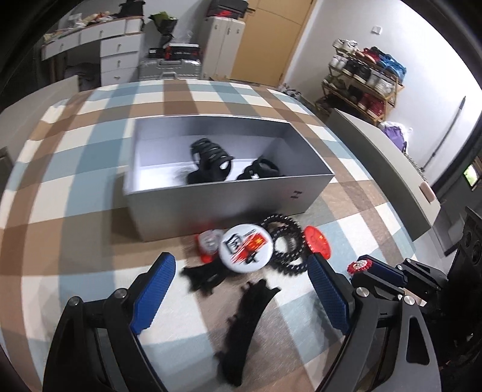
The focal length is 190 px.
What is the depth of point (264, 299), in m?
0.132
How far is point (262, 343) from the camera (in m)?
0.116
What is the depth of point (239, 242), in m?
0.144
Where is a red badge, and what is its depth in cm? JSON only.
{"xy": [316, 243], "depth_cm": 17.5}
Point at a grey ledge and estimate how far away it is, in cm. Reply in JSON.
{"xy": [392, 169], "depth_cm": 32.0}
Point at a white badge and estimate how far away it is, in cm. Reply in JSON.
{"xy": [246, 247], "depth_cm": 14.1}
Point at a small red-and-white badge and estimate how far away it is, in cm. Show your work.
Position in the image: (208, 243)
Edges: (208, 230), (215, 257)
Span in the image = √((215 - 208)² + (257 - 230)²) = 28 px
Real span ≈ 2.3 cm
Depth = focal length · real span / span in the image = 190 · 2.3 / 28 = 15.6 cm
